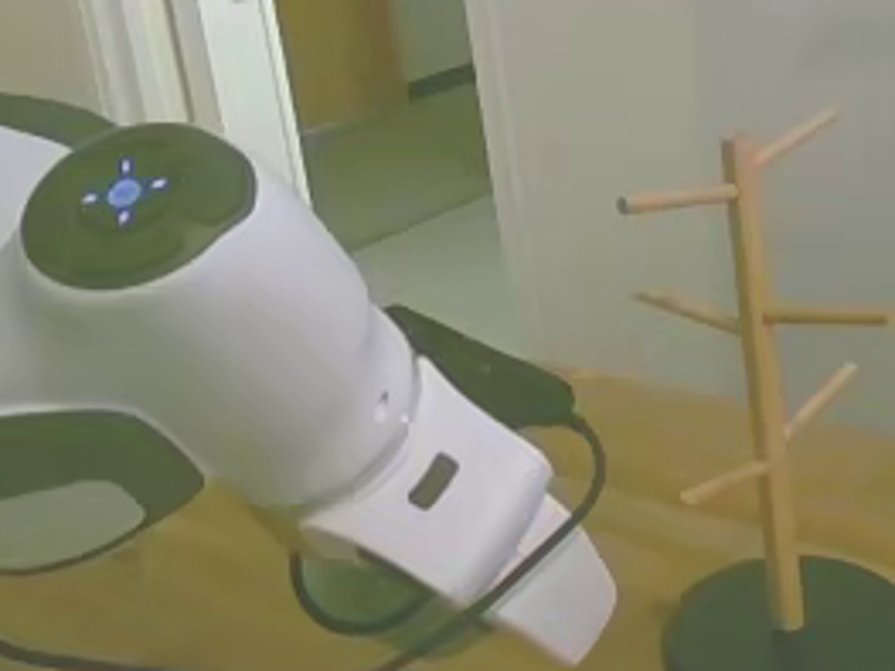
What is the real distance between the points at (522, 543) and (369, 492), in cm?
6.1
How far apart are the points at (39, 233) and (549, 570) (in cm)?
22.3
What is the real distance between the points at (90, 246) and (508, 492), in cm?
17.6
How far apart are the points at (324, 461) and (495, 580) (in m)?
0.08
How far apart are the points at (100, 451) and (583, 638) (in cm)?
20.9
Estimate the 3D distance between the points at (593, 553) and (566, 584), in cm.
1.7
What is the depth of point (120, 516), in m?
0.44
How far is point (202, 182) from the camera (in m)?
0.41
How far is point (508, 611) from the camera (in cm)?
48.7
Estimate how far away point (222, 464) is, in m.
0.46
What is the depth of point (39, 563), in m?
0.45
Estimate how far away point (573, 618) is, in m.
0.51
